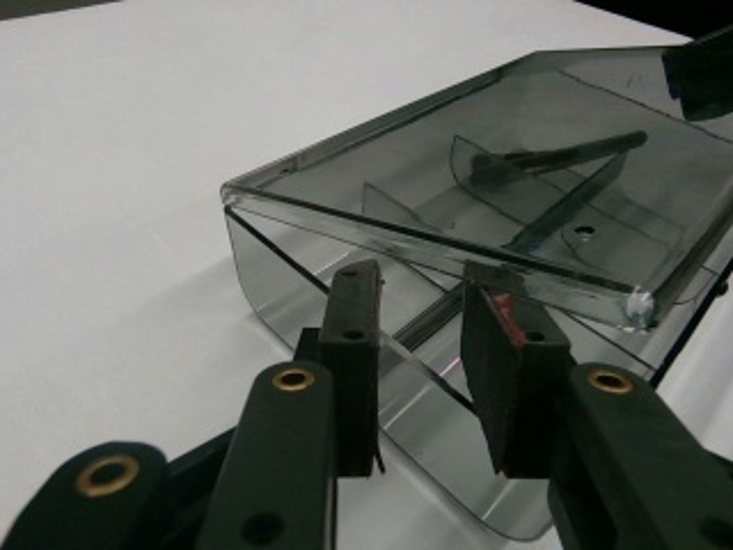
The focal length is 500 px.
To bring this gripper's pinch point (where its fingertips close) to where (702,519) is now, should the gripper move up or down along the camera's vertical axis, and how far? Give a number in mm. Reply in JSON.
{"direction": "down", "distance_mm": 17}

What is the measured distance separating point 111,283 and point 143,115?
13.0 centimetres

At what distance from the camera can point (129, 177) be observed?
0.766 ft

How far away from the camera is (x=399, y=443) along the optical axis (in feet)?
0.480

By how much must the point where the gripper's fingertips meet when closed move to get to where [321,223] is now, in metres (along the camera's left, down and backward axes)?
(0.024, -0.020, -0.021)

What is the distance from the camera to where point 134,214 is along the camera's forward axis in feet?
0.706

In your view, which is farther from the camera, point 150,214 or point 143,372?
point 150,214

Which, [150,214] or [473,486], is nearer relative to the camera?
[473,486]

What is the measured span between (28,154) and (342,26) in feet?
0.844

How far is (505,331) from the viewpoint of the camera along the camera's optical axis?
0.077m

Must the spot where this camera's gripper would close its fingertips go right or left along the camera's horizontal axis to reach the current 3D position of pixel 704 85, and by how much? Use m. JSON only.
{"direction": "right", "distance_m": 0.137}

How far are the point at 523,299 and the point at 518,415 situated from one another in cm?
2.0

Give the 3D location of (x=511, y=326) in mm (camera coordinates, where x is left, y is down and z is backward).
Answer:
(-23, 8, -77)

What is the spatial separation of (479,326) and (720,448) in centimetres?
12.4

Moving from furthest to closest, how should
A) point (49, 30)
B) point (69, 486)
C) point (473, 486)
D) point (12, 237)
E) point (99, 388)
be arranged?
point (49, 30) > point (12, 237) > point (99, 388) > point (473, 486) > point (69, 486)

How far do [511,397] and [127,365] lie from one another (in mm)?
134

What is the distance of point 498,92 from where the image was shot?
0.231 meters

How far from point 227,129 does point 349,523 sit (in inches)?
8.36

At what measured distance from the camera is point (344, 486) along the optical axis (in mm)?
140

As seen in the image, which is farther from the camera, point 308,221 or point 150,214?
point 150,214

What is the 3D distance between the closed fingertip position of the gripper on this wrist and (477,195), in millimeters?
125

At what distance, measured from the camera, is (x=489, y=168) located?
0.222 m

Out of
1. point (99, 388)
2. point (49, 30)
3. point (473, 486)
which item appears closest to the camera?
point (473, 486)

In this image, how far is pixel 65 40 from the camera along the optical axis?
1.106 feet

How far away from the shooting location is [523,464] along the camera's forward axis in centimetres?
7.6

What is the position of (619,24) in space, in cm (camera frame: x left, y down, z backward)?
(-24.3, -24.0, -46.8)

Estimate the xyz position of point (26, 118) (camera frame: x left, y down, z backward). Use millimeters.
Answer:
(182, -84, -264)
